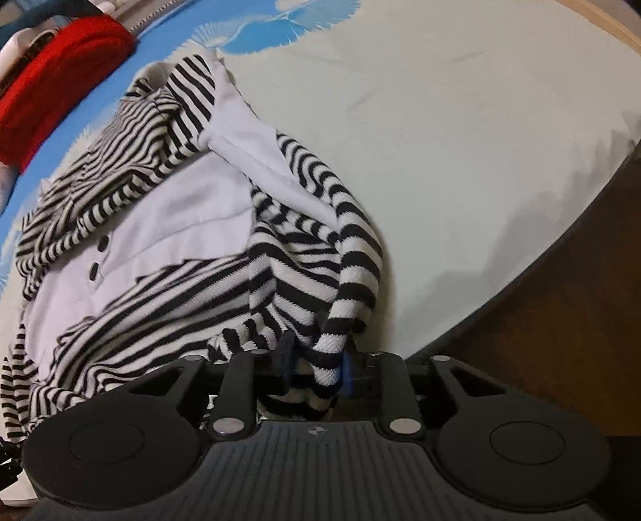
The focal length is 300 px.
distance camera the point at (x=325, y=170)
Use a full sentence.
Looking through the camera, the point at (x=325, y=170) is about 21.2 centimetres away.

Which is nearer to the camera, would you say: the point at (x=500, y=89) or the point at (x=414, y=287)? Use a full sentence.
Between the point at (x=500, y=89) and the point at (x=414, y=287), the one that comes first in depth is the point at (x=414, y=287).

Depth-wise, how much farther is the point at (x=464, y=113) than the point at (x=555, y=169)? Use a full sentence.
From the camera, the point at (x=464, y=113) is more distant than the point at (x=555, y=169) by 3.7 centimetres.

what depth is the point at (x=222, y=234) at
Use a full sentence.
The distance between the lens and the point at (x=222, y=234) is 23.1 centimetres.

How far from the camera would you say the point at (x=333, y=120) is? Use a full sentence.
The distance between the lens and the point at (x=333, y=120) is 25.7 centimetres.

Could you tell me how far apart the point at (x=555, y=169) and the point at (x=325, y=170) really are? Use a full sentence.
In the real scene, the point at (x=555, y=169) and the point at (x=325, y=170) are separated by 20.5 centimetres, point to point.

